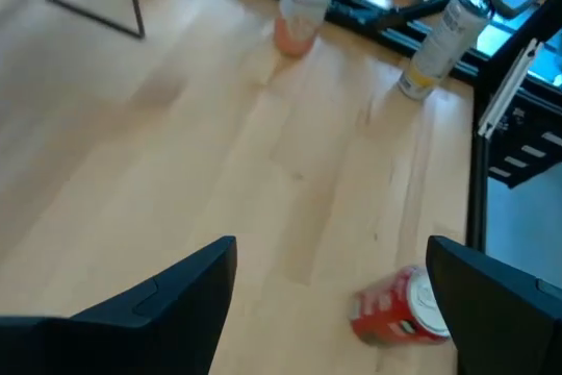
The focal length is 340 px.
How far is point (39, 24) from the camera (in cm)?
43.1
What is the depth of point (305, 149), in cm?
44.8
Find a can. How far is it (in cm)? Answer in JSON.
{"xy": [462, 24], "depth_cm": 41.9}
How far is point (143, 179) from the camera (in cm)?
37.7
